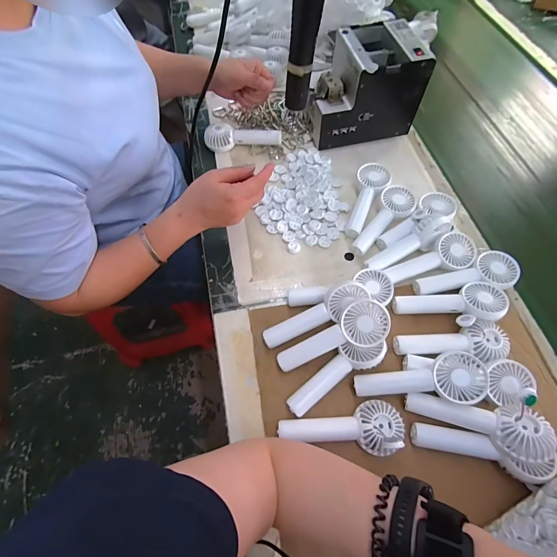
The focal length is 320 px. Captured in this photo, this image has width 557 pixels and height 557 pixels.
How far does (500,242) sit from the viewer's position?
21.61 inches

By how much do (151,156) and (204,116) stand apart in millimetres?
251

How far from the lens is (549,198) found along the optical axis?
572 mm

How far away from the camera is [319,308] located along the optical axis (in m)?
0.41

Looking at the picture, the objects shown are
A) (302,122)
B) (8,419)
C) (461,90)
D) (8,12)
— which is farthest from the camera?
(8,419)

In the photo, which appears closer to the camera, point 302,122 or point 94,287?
point 94,287

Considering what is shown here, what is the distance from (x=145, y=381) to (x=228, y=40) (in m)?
1.02

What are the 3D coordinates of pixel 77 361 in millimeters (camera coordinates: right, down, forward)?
(-697, 286, 1105)

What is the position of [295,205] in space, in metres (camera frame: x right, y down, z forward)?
(0.029, -0.121, 0.528)

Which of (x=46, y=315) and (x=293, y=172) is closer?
(x=293, y=172)

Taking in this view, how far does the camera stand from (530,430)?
334mm

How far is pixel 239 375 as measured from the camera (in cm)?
41.3

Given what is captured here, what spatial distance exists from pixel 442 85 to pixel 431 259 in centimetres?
48.3

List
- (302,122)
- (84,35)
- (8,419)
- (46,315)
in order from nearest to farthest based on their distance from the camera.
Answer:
(84,35) < (302,122) < (8,419) < (46,315)

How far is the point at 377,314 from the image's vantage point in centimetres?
38.1

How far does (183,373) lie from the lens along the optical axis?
43.16 inches

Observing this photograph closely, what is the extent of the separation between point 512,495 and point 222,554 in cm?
34.2

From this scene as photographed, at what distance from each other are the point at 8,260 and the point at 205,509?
1.070 ft

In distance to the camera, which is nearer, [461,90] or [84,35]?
[84,35]

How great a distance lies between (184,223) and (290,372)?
245 millimetres

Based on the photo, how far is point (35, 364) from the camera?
1107 millimetres

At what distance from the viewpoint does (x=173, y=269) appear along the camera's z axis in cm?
61.6

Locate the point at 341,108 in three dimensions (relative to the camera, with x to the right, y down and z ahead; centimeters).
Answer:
(10.8, -29.0, 54.3)
